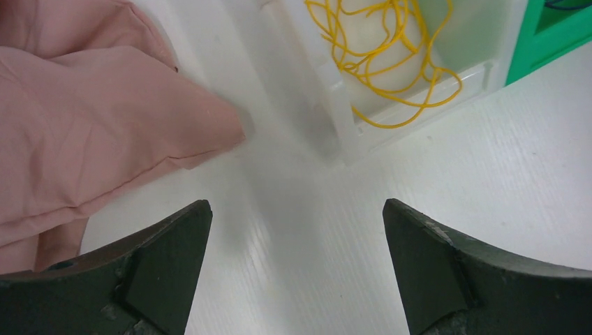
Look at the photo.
Input: Left or right: where is the pink cloth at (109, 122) relative to the jaws?
Output: Left, no doubt.
Input: Left or right: where is the translucent white bin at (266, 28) relative to the jaws?
Output: Left, no doubt.
Input: Tool tip moves 120 mm along its heading. Still short of the pink cloth afterwards?
Output: No
Input: Is the translucent white bin beyond where the jaws end up after a 63 mm advance along their pointing direction?
Output: Yes
